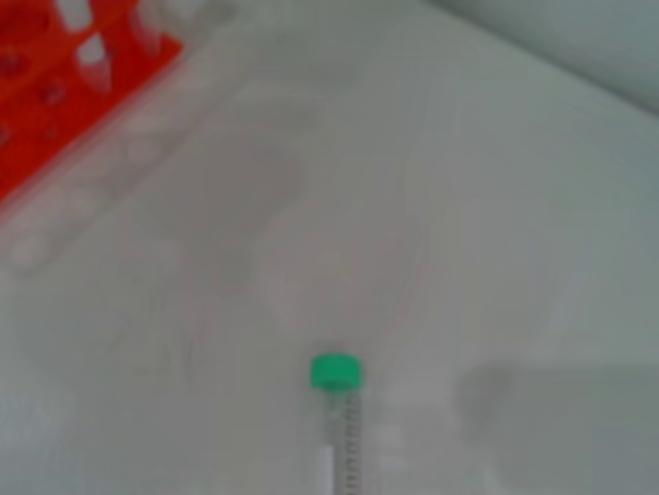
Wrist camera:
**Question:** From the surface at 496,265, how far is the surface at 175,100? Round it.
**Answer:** 20 centimetres

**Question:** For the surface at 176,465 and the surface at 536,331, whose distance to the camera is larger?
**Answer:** The surface at 536,331 is farther.

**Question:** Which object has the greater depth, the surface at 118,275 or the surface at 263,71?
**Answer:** Probably the surface at 263,71.

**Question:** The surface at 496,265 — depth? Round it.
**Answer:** Its depth is about 32 centimetres.

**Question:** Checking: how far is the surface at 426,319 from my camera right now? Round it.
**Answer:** Roughly 30 centimetres from the viewpoint.

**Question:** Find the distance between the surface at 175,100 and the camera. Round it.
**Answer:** Around 36 centimetres.

